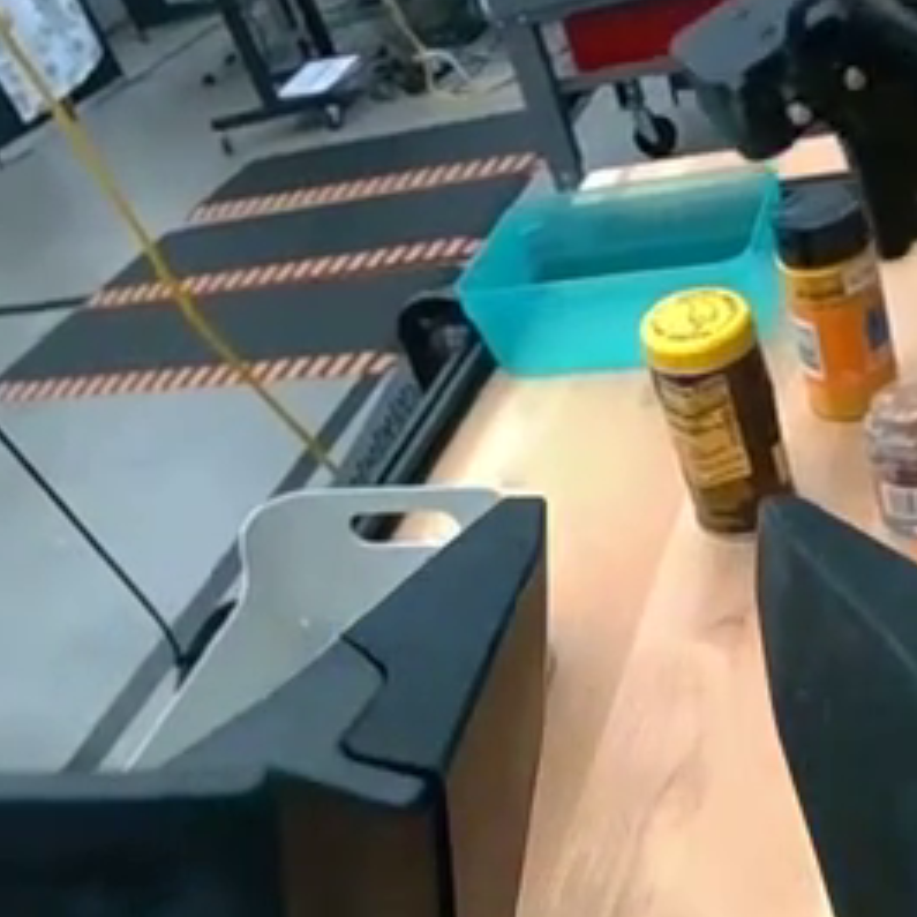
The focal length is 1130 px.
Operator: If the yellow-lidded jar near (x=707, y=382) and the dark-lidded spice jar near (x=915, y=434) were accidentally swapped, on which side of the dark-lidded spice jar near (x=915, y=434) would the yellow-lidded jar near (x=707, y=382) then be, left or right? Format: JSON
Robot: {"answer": "right"}
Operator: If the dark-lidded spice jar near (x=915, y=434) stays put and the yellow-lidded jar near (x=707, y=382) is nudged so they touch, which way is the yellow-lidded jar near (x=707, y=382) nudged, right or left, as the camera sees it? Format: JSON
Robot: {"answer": "right"}
